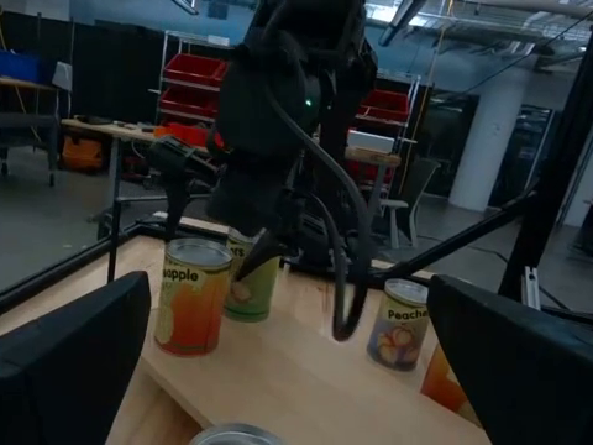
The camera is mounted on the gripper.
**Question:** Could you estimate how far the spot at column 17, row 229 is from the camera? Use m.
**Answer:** Close to 2.731 meters.

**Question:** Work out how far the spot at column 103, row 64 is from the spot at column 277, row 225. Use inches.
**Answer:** I get 171.7 inches.

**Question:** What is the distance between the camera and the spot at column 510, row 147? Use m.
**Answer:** The depth is 5.439 meters.

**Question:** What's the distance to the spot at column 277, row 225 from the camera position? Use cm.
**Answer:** It's about 33.5 centimeters away.

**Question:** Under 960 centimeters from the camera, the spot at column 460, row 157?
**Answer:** yes

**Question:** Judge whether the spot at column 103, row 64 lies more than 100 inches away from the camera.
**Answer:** yes

